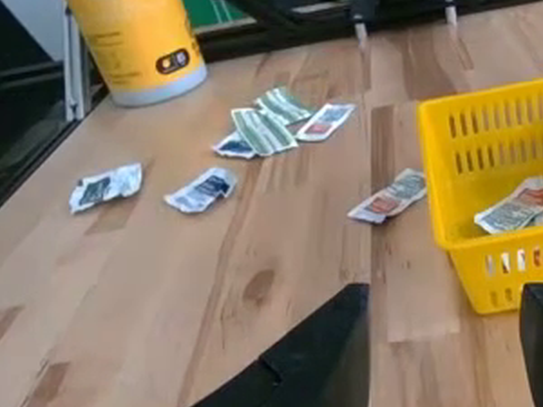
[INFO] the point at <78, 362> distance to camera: 34.2 cm.
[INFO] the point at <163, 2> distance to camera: 63.1 cm.
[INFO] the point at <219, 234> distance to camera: 40.9 cm.
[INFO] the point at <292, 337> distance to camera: 8.3 cm.
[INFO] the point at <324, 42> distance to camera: 70.5 cm.
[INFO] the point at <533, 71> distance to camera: 48.8 cm.
